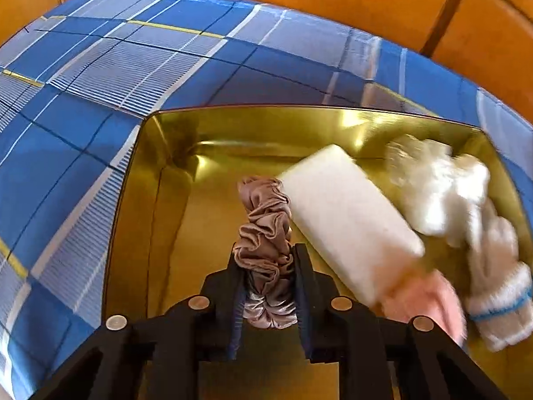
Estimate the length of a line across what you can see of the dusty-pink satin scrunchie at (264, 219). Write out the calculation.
True size ~ 2.4 cm
Opposite edges: (232, 255), (291, 251)
Size in pixels = sqrt((291 - 232)**2 + (255 - 251)**2) = 59 px
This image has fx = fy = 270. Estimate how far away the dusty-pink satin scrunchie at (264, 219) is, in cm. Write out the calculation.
Depth = focal length * true size / size in pixels = 270 * 2.4 / 59 = 11.0 cm
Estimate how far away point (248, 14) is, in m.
0.32
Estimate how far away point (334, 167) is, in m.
0.17
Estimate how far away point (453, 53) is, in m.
0.31
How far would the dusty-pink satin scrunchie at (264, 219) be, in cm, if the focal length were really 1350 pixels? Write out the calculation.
Depth = focal length * true size / size in pixels = 1350 * 2.4 / 59 = 54.9 cm
